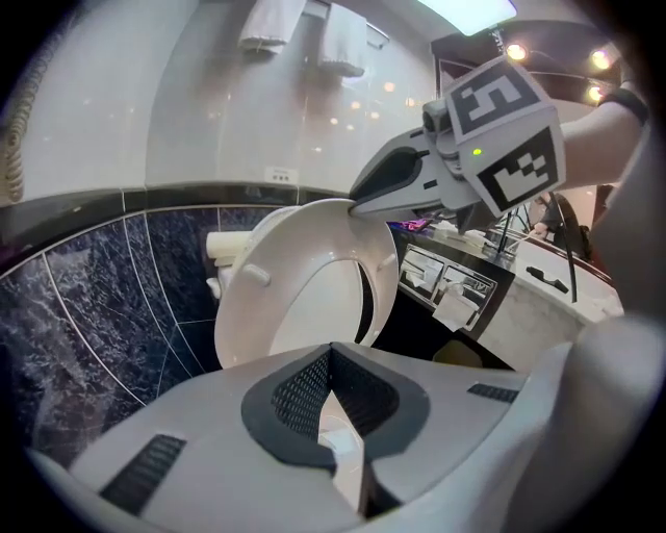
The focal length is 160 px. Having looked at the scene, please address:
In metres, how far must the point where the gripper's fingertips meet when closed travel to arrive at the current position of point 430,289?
0.48

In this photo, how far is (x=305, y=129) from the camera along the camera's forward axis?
0.39m

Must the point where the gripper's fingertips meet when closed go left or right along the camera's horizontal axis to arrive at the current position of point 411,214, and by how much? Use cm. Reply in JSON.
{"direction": "right", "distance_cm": 6.8}

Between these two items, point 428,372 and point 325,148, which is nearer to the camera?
point 428,372

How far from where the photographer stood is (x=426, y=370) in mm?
64

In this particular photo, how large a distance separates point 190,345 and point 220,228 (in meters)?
0.52

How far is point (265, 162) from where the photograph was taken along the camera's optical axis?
38.9cm

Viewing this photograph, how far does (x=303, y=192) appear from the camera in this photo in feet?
1.55

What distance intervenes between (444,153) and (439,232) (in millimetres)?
681

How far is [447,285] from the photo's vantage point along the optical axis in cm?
40.9

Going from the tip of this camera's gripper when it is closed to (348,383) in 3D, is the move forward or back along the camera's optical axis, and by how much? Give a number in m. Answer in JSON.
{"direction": "back", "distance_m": 0.025}

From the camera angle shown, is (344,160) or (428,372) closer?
(428,372)

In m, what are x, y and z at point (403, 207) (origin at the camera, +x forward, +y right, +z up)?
(0.128, 0.066, 0.051)

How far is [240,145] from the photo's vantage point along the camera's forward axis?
1.104 feet

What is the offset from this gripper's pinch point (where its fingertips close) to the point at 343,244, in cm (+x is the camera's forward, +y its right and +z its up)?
(7.9, 1.0, 7.9)

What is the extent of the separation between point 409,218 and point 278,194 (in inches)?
16.34

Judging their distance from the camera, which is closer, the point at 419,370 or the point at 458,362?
the point at 419,370

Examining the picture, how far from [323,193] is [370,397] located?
1.759 feet

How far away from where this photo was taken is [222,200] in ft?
1.23

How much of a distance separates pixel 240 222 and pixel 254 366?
1.486 feet

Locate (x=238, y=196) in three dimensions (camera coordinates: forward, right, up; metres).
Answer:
(0.392, -0.256, 0.196)

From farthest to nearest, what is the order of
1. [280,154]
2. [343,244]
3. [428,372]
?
[280,154], [343,244], [428,372]

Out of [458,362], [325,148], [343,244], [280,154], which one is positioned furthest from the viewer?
[458,362]

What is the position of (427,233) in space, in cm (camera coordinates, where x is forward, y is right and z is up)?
(53.9, 37.3, 11.9)

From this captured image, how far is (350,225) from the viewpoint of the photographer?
0.18 meters

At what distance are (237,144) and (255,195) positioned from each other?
6.09 inches

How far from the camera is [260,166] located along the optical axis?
0.39m
